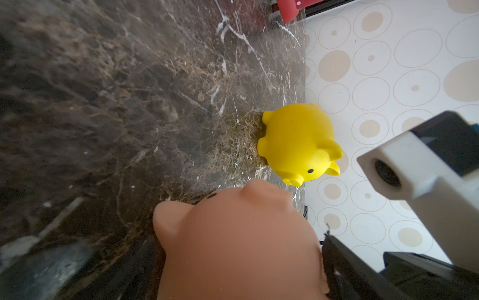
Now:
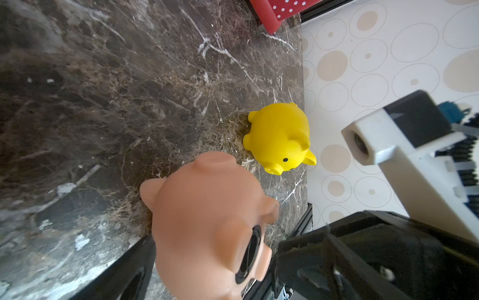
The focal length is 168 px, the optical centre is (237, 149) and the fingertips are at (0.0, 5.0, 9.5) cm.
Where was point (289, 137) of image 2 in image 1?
[317, 145]
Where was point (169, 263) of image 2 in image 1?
out of view
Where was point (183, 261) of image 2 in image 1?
out of view
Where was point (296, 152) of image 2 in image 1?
[323, 163]
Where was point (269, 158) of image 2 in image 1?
[290, 168]
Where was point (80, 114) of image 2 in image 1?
[46, 113]
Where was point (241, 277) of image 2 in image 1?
out of view
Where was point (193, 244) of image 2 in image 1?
out of view
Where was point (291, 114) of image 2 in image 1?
[317, 118]
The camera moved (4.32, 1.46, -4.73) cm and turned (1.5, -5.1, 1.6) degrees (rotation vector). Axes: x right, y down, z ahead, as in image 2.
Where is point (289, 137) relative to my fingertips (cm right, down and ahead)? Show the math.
In image 1: (317, 145)
Lens distortion: small
With the camera's turn undone = (317, 145) rotated by (-1.5, 5.1, -1.6) degrees = (336, 147)
Shift in x = 336 − 289 = 47 px
Pixels from centre = 336 − 237 = 99 px
Depth = (focal length × move right − pixels from centre × move ahead) ÷ shift = (168 × 4.32 − 99 × (-4.73)) ÷ 47 = (725.76 − (-468.27)) ÷ 47 = 1194.03 ÷ 47 = 25.4 cm
Right of the camera = (x − centre x) × depth ÷ focal length = (289 − 237) × 25.4 ÷ 168 = 7.9 cm
Down from the camera = (y − centre y) × depth ÷ focal length = (137 − 149) × 25.4 ÷ 168 = -1.8 cm
Offset = (right, down, depth) − fingertips = (7.9, -1.8, 25.4) − (0.0, 5.0, 9.5) = (7.9, -6.8, 15.9) cm
If I closed now, would that point be between the fingertips? no
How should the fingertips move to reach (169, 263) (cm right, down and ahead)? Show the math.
In image 1: out of view, so can't triangulate
Depth ≈ 11.0 cm
Right of the camera ≈ -4.5 cm
Down from the camera ≈ 7.0 cm
Offset = (right, down, depth) − fingertips = (-4.5, 7.0, 11.0) − (0.0, 5.0, 9.5) = (-4.5, 2.0, 1.5) cm
If I closed now, would that point be between the fingertips? no
